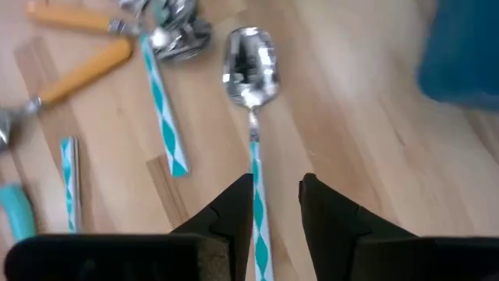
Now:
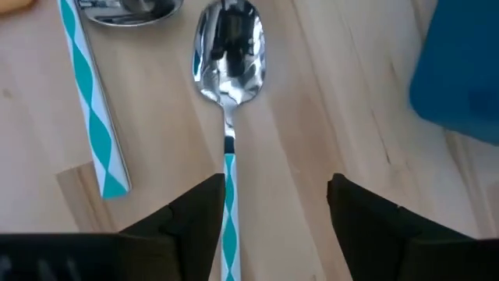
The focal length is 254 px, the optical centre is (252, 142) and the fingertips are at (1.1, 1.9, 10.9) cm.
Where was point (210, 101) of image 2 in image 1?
[239, 104]
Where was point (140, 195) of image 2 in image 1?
[197, 173]
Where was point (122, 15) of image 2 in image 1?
[179, 54]
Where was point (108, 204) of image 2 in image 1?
[176, 180]
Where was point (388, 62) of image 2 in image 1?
[392, 56]
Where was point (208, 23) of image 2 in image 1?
[230, 49]
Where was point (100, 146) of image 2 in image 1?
[169, 142]
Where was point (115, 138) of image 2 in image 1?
[177, 135]
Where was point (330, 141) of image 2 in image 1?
[341, 127]
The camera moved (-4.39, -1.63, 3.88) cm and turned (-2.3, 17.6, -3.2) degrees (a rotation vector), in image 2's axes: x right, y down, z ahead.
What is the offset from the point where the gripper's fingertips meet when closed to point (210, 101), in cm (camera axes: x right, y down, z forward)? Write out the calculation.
In image 1: (239, 104)
Lens distortion: small
Corrected for the turn = (239, 104) rotated by (2.3, -17.6, 3.2) degrees = (159, 88)
Parallax in x = 159 - 210 = -51 px
Pixels from centre = 159 - 252 = -93 px
Depth = (focal length * move right - pixels from centre * move ahead) / parallax = (254 * (-4.39) - (-93) * 3.88) / (-51) = (-1115.06 - (-360.84)) / (-51) = -754.22 / (-51) = 14.8 cm
Right of the camera = (x - centre x) * depth / focal length = (210 - 252) * 14.8 / 254 = -2.4 cm
Down from the camera = (y - centre y) * depth / focal length = (101 - 142) * 14.8 / 254 = -2.4 cm
Offset = (right, down, depth) - fingertips = (-2.4, -2.4, 14.8) - (1.1, 1.9, 10.9) = (-3.5, -4.3, 3.9) cm
Would closing now pinch that exact spot? no
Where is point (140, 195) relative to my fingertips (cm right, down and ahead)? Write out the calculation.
In image 1: (197, 173)
Lens distortion: small
Corrected for the turn = (197, 173) rotated by (2.3, -17.6, 3.2) degrees = (105, 160)
Parallax in x = 105 - 140 = -35 px
Pixels from centre = 105 - 252 = -147 px
Depth = (focal length * move right - pixels from centre * move ahead) / parallax = (254 * (-4.39) - (-147) * 3.88) / (-35) = (-1115.06 - (-570.36)) / (-35) = -544.7 / (-35) = 15.6 cm
Right of the camera = (x - centre x) * depth / focal length = (140 - 252) * 15.6 / 254 = -6.9 cm
Down from the camera = (y - centre y) * depth / focal length = (195 - 142) * 15.6 / 254 = 3.3 cm
Offset = (right, down, depth) - fingertips = (-6.9, 3.3, 15.6) - (1.1, 1.9, 10.9) = (-8.0, 1.4, 4.7) cm
Would closing now pinch that exact spot? no
